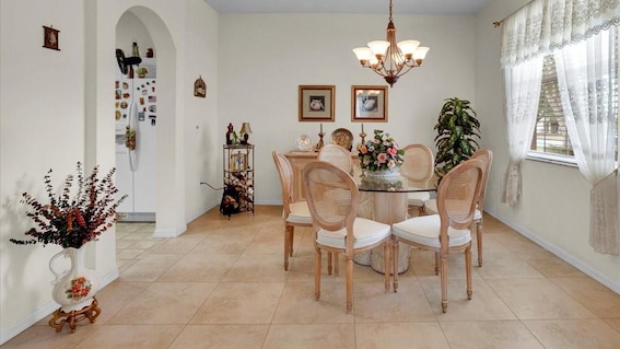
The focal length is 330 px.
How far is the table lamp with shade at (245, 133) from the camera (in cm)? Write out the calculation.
Edges: (248, 122), (242, 144)
Real size ≈ 31.8 cm
Apparent size = √((248 - 242)² + (144 - 122)²) = 23 px
Depth = focal length · real size / apparent size = 330 · 31.8 / 23 = 456.3 cm
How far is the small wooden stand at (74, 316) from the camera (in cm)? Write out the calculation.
Edges: (48, 325), (100, 308)
Real size ≈ 32.6 cm
Apparent size = √((100 - 48)² + (325 - 308)²) = 55 px
Depth = focal length · real size / apparent size = 330 · 32.6 / 55 = 195.6 cm
